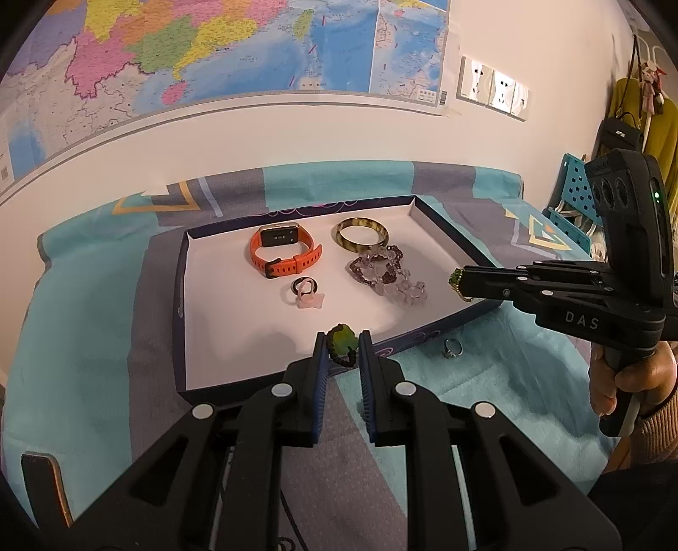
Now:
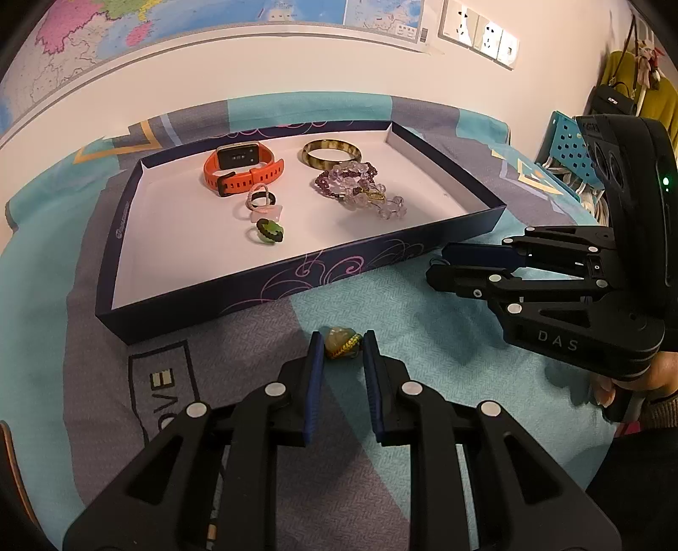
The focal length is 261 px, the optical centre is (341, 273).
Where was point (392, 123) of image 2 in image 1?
[415, 198]
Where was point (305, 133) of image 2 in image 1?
[338, 212]
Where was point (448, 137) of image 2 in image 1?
[464, 203]
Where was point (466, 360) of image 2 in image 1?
hidden
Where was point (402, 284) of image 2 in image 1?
[422, 363]
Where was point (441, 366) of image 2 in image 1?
hidden
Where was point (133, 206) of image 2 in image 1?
[186, 280]
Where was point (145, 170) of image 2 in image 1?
[191, 241]
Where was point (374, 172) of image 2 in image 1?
[400, 255]
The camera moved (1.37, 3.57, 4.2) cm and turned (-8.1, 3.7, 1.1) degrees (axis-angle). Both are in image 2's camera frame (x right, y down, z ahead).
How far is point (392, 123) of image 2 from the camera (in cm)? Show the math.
Same point in image 1: (415, 198)
Lens distortion: too large to triangulate
Depth ≈ 28.5 cm
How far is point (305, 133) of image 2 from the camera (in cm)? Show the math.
Same point in image 1: (338, 212)
Lens distortion: too large to triangulate
Depth ≈ 25.4 cm
